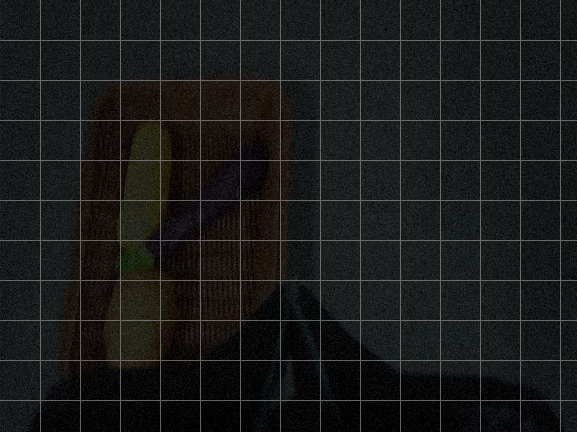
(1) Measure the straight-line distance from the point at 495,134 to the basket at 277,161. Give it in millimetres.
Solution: ~237 mm
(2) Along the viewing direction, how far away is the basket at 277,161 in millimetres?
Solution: ~371 mm
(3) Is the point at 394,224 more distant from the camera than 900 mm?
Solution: no
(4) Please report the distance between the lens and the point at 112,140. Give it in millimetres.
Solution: ~403 mm
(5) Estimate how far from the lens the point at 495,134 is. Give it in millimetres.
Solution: ~430 mm
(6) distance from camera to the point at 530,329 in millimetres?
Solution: ~385 mm
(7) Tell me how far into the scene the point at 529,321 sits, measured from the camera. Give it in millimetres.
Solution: ~386 mm
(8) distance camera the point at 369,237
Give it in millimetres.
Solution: ~414 mm
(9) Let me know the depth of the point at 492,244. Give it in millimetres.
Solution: ~404 mm
